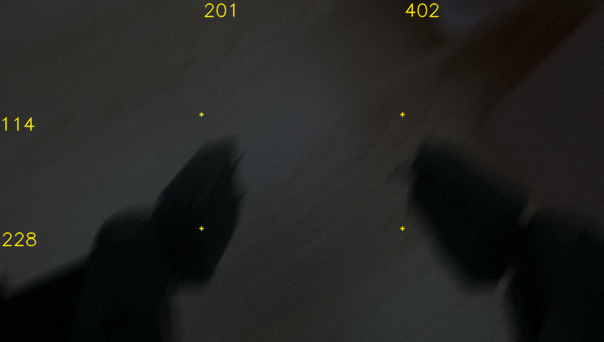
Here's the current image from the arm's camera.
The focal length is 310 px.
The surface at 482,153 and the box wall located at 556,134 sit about 4.9 centimetres from each other.
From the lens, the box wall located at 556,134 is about 14.9 centimetres away.
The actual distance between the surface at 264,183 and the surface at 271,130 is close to 3.6 centimetres.
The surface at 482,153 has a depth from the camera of 19.8 centimetres.
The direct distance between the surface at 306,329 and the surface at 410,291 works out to 6.0 centimetres.
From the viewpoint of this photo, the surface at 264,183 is 18.8 centimetres away.
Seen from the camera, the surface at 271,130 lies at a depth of 20.0 centimetres.
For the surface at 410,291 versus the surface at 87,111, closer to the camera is the surface at 410,291.
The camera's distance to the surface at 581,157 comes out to 14.4 centimetres.
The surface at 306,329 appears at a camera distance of 16.0 centimetres.
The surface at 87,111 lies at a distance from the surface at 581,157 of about 27.9 centimetres.
